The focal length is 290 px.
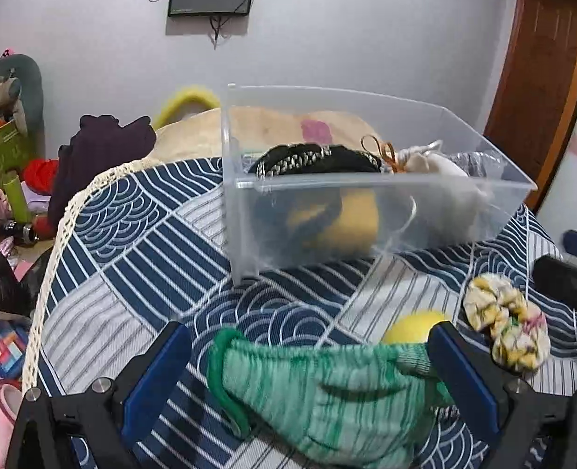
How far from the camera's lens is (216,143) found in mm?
611

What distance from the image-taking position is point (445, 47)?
1.400 m

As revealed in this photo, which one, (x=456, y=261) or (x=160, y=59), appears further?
(x=160, y=59)

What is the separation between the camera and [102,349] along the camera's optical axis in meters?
0.132

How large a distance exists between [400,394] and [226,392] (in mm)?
74

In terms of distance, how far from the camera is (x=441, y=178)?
0.154 meters

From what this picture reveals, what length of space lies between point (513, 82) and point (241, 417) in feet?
8.002

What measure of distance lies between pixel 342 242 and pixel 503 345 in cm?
13.1

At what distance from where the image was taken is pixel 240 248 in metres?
0.158

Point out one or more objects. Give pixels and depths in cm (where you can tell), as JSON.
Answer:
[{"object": "brown wooden door", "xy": [538, 67]}, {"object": "clear plastic box", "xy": [356, 217]}, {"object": "green knitted sock", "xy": [323, 403], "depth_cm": 10.2}]

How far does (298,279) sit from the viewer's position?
18.2cm

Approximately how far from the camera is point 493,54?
57.16 inches

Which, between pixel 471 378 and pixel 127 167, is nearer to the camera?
pixel 471 378

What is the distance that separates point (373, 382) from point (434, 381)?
1.09 inches

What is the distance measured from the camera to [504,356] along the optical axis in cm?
13.8

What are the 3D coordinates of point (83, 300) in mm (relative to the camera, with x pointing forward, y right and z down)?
(151, -137, 42)

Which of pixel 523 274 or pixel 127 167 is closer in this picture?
pixel 523 274

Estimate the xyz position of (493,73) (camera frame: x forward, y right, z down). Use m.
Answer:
(1.563, 1.584, -1.307)
